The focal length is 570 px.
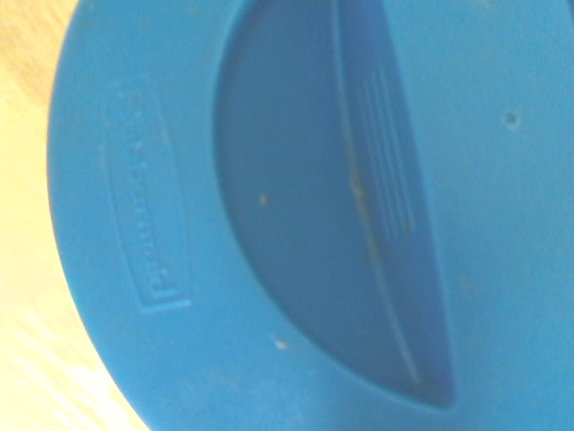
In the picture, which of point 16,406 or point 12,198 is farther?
point 16,406

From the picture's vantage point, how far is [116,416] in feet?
1.354

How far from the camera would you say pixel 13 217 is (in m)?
0.319

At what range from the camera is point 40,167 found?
1.014 feet

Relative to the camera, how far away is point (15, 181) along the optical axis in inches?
12.15

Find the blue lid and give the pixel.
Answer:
[305, 213]

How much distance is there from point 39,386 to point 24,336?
0.143ft

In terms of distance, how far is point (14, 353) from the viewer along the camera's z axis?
366 millimetres

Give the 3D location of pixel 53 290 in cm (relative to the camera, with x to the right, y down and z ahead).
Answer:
(-14.1, 4.5, 34.9)

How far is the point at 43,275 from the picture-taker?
343 millimetres

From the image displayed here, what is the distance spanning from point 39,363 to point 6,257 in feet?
0.275

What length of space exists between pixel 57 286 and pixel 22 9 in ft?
0.529

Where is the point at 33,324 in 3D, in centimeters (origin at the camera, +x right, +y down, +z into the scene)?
(-15.7, 6.8, 35.9)

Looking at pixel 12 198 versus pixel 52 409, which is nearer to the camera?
pixel 12 198

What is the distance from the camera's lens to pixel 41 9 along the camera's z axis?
269 mm

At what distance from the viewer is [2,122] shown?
290 millimetres
